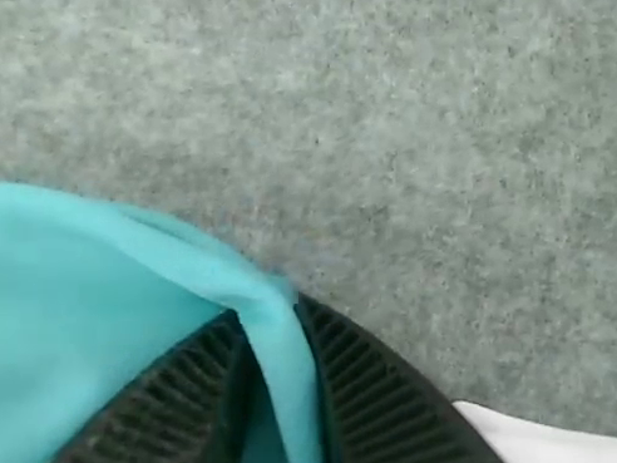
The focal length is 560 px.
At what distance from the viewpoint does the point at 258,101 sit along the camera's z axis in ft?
0.48

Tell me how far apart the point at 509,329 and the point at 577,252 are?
0.087 feet

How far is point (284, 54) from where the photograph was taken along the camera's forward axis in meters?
0.15

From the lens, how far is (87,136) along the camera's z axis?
0.480ft

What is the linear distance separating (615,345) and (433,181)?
62 millimetres

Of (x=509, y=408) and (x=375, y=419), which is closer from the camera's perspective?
(x=375, y=419)

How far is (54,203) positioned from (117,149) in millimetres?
29

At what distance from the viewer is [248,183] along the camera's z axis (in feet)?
0.48

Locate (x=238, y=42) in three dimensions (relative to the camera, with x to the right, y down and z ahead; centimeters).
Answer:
(-1.8, -4.9, 15.0)

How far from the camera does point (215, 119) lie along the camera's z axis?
0.15 metres

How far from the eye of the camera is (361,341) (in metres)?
0.12

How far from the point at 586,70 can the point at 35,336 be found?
5.92 inches

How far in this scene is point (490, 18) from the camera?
0.495 feet

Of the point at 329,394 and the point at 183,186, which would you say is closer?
the point at 329,394

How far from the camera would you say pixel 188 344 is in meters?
0.11

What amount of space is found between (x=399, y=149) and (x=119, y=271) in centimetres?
7.4

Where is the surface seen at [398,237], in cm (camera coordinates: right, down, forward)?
(2.3, 0.2, 14.3)

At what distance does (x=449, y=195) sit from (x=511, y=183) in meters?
0.02

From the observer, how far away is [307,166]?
5.73 inches

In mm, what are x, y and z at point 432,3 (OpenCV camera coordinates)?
(33, -61, 151)

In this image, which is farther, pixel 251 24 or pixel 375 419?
pixel 251 24
